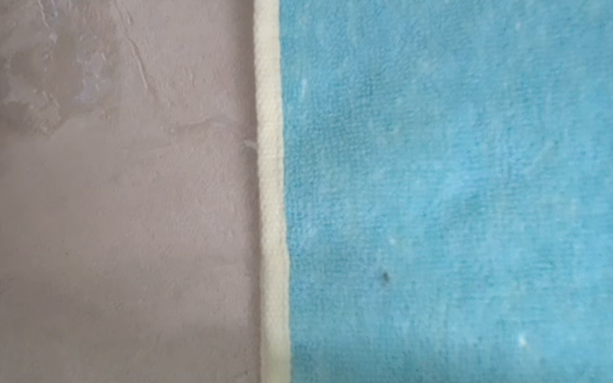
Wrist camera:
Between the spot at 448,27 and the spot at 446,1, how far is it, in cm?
~0.7 cm.
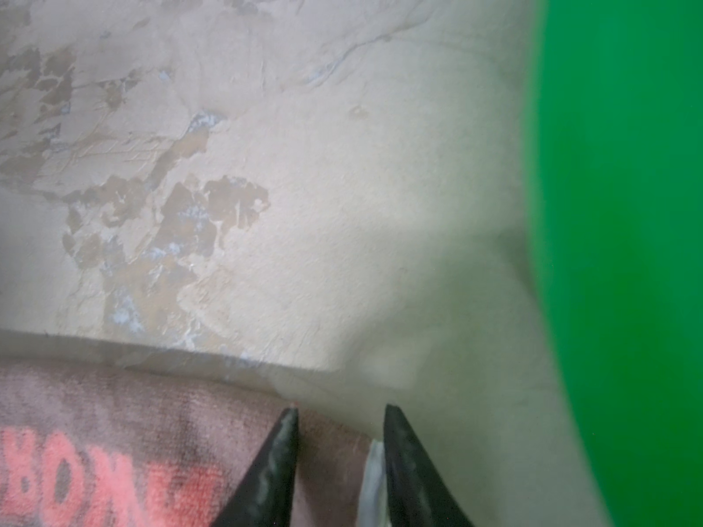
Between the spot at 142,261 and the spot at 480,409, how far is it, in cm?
~16.4 cm.
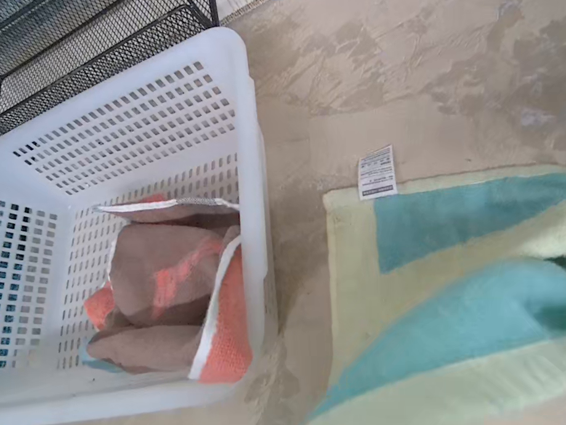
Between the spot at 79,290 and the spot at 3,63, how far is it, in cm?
~28.8 cm.
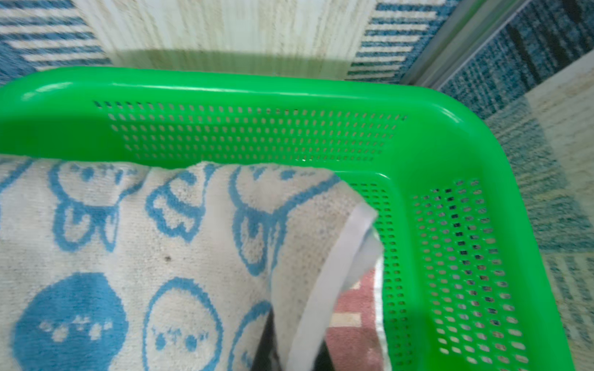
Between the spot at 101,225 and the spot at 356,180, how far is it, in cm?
~22.3 cm.
